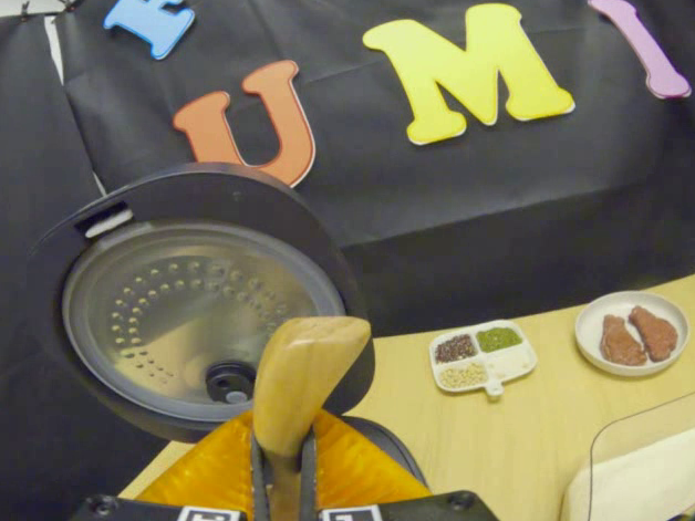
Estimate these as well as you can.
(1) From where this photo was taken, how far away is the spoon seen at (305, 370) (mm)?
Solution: 105
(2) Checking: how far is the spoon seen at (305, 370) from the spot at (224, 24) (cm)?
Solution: 83.3
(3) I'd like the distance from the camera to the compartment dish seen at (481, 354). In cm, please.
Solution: 52.6
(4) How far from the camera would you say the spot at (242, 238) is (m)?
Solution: 0.173
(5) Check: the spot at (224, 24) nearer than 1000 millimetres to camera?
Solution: yes
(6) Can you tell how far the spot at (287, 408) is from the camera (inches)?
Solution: 4.1
